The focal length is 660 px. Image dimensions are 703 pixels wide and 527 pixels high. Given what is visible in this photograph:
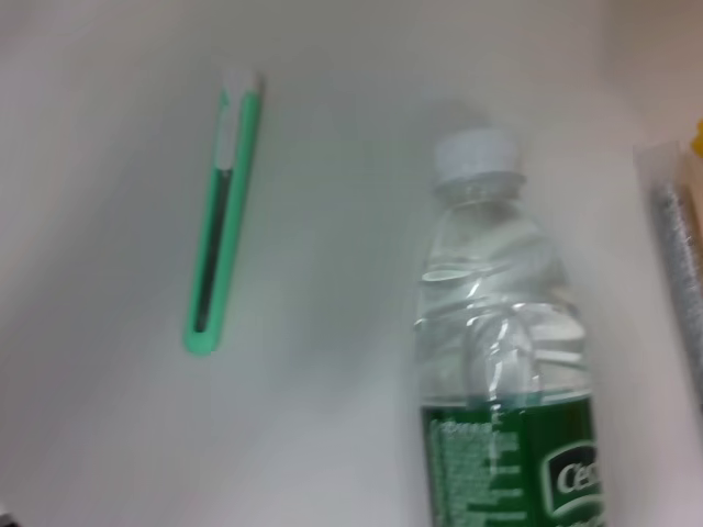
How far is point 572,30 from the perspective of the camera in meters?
0.272

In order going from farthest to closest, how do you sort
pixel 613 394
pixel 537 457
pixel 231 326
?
pixel 231 326, pixel 613 394, pixel 537 457

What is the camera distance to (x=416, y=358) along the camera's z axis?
0.865ft

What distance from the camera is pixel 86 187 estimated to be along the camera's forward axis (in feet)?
1.032

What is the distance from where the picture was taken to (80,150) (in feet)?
1.041

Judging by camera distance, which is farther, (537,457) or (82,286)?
(82,286)

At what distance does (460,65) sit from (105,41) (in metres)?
0.170

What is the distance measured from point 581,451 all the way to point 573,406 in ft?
0.045

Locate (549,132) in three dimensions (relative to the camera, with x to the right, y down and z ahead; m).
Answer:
(0.077, -0.054, 0.270)

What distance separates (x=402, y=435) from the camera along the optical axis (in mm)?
270

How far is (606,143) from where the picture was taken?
0.265 m

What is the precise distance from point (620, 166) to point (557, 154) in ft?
0.079

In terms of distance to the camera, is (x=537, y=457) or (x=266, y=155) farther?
(x=266, y=155)

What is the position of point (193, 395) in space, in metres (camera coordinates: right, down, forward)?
(-0.072, 0.057, 0.292)

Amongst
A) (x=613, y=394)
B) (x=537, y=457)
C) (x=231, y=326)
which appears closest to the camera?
(x=537, y=457)

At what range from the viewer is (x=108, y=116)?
316 millimetres

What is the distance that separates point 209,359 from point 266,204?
0.238 ft

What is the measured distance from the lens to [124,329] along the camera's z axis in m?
0.303

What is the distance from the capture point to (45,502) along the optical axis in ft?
0.993

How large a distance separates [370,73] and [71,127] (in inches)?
5.75

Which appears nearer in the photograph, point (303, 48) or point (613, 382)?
point (613, 382)

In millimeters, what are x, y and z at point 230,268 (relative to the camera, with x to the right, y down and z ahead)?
(-57, 1, 294)

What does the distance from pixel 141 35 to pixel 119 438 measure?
7.34 inches
